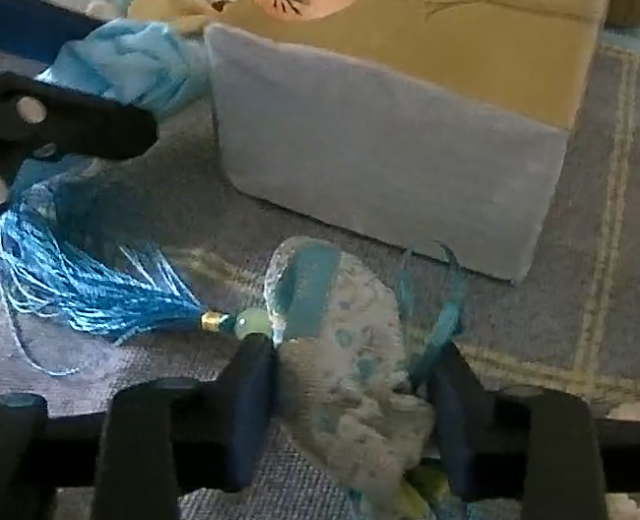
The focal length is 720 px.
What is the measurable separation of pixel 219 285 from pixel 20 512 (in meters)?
0.130

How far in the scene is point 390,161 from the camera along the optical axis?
0.185 metres

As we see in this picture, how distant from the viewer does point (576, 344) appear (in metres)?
0.189

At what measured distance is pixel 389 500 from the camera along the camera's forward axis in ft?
0.404

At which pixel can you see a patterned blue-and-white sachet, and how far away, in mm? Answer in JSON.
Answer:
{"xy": [364, 376], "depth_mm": 130}

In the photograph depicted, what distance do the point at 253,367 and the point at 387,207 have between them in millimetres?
91

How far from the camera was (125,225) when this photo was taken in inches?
8.41

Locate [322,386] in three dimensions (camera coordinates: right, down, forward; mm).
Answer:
(0, 22, 129)

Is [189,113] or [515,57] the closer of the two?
[515,57]

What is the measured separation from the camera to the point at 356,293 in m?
0.138

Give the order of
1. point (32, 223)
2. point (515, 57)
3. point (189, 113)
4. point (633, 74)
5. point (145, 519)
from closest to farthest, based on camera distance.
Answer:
point (145, 519)
point (515, 57)
point (32, 223)
point (189, 113)
point (633, 74)

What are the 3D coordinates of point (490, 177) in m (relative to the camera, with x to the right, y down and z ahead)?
(0.041, -0.020, 0.175)

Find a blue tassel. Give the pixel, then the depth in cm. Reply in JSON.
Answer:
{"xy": [93, 290], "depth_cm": 19.3}

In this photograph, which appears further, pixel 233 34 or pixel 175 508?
pixel 233 34

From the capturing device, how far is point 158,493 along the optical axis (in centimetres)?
7.1

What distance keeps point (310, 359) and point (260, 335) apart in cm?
1.1

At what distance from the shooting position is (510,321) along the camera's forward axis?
19.4 cm

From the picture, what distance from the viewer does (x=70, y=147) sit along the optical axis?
16.8 cm

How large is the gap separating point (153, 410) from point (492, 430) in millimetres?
45
